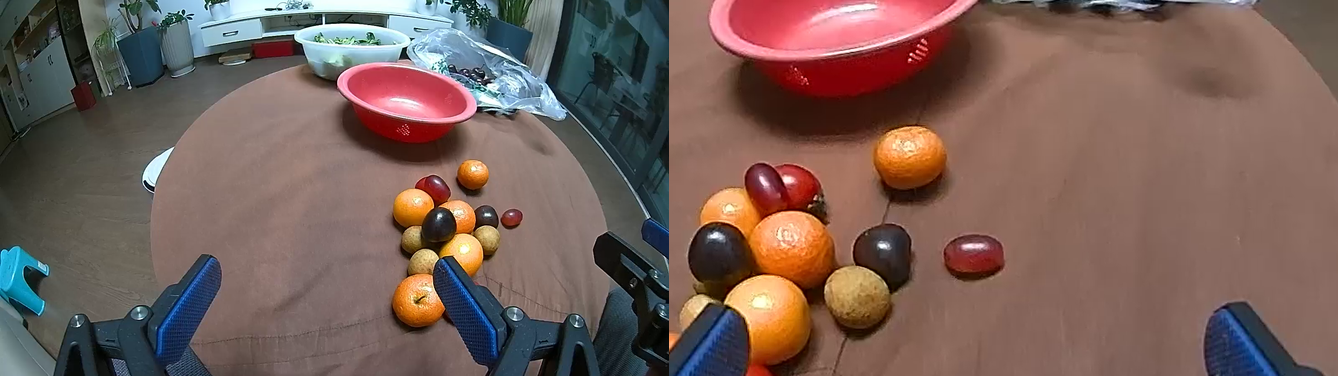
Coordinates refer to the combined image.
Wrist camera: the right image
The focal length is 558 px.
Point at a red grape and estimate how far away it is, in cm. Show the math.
Pixel: (974, 255)
Edge pixels: (943, 256), (1005, 256)
Size in the image = 1005 − 943 = 62 px
Real size ≈ 2.8 cm
Depth = focal length × real size ÷ size in the image = 558 × 2.8 ÷ 62 = 25.2 cm
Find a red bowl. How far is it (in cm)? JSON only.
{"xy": [847, 10], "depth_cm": 43.4}
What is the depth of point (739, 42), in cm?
31.2
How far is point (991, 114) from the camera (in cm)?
33.8
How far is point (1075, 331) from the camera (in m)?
0.227
